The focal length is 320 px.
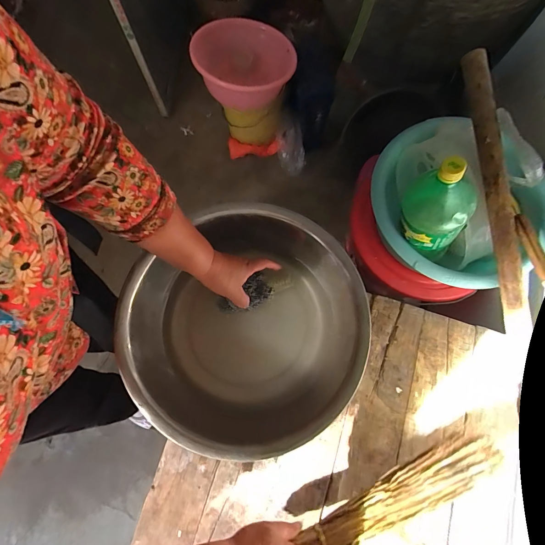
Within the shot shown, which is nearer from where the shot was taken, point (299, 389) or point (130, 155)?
point (130, 155)

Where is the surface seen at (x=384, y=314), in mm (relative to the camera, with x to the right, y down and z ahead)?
(207, 79, 587)

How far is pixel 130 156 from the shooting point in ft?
1.161

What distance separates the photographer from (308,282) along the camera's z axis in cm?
58.2

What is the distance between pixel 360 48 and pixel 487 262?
74.5 centimetres

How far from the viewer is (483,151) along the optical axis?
53.8 centimetres

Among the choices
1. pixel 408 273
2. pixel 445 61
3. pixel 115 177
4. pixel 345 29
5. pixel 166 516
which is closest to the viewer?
pixel 115 177

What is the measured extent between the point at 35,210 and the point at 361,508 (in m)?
0.526

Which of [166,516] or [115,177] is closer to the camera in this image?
[115,177]

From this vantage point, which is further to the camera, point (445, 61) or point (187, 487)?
point (445, 61)

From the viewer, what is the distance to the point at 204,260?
460 mm

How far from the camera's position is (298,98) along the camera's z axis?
118.8cm

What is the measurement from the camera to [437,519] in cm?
49.7

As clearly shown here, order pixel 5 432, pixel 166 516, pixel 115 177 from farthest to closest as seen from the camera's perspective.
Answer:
pixel 166 516 → pixel 115 177 → pixel 5 432

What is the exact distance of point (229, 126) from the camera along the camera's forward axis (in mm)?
1389

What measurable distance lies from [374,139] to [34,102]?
146.6 centimetres

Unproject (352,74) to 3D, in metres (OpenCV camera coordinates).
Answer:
(0.288, -0.714, 1.139)

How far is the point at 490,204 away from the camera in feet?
1.764

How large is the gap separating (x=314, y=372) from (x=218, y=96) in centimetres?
97.9

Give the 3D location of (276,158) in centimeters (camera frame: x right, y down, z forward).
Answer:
(2.0, -52.1, 145.4)

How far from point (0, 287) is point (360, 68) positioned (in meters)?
1.244

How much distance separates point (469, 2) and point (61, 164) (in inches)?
38.59

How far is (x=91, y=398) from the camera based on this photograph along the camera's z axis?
32.48 inches
